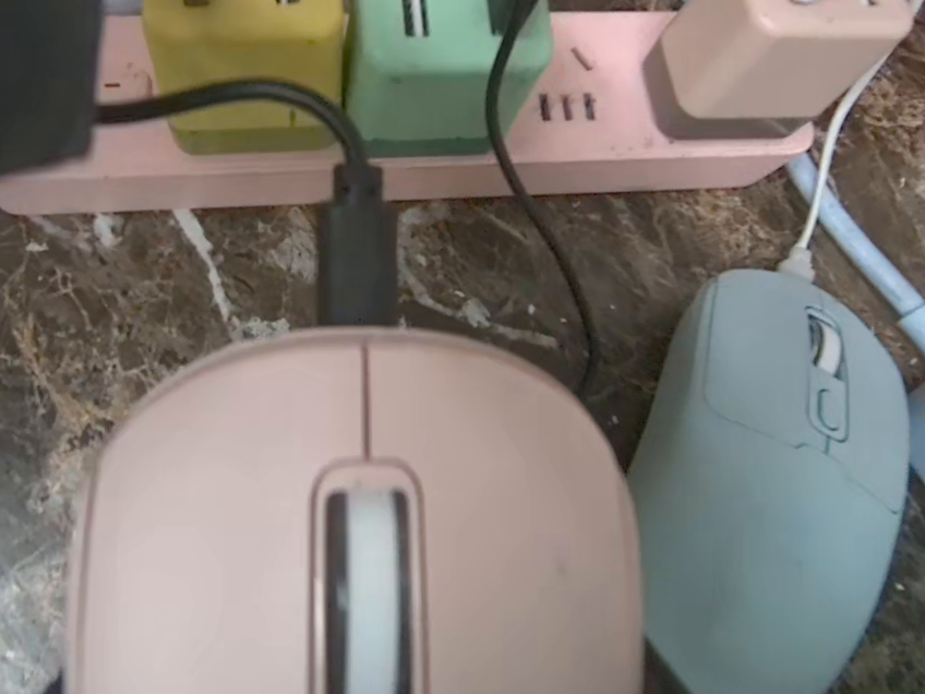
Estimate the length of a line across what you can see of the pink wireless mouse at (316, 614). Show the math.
Physical span ≈ 5.6 cm
Edges: (69, 614), (641, 614)
Span in the image = 641 − 69 = 572 px
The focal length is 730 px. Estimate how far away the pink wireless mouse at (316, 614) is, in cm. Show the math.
Depth = focal length × physical span / span in the image = 730 × 5.6 / 572 = 7.1 cm
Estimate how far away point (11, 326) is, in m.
0.195
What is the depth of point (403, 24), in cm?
15.0
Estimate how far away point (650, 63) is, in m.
0.201
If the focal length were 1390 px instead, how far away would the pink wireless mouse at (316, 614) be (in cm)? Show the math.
Depth = focal length × physical span / span in the image = 1390 × 5.6 / 572 = 13.6 cm
